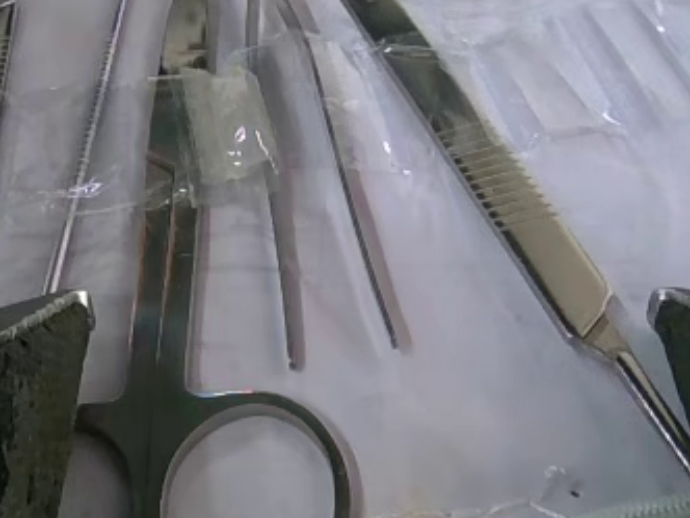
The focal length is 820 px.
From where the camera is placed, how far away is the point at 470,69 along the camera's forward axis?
132 mm

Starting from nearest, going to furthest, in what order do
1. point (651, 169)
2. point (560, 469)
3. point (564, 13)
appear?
1. point (560, 469)
2. point (651, 169)
3. point (564, 13)

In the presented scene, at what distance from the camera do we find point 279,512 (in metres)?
0.087

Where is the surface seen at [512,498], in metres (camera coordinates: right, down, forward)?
(0.018, 0.025, 0.087)

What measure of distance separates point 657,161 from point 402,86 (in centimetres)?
3.9

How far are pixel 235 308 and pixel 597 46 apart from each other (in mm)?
75

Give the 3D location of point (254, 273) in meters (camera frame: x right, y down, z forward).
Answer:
(-0.012, 0.002, 0.106)

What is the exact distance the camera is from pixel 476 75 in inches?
5.16

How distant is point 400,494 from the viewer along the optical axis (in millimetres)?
87

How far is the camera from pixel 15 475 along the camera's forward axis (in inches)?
3.23

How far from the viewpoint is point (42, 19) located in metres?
0.139

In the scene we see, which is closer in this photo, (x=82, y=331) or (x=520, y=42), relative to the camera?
(x=82, y=331)

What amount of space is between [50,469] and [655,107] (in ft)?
0.323

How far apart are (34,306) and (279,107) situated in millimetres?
48

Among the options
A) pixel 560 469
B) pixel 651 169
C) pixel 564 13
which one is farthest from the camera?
pixel 564 13

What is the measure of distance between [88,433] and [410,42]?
83 millimetres

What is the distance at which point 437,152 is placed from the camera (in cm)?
12.0

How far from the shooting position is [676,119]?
123 millimetres

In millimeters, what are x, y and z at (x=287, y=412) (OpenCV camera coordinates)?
(-7, 18, 93)

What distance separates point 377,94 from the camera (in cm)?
12.9

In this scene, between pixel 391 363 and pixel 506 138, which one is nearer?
pixel 391 363

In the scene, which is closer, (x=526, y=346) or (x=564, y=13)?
(x=526, y=346)
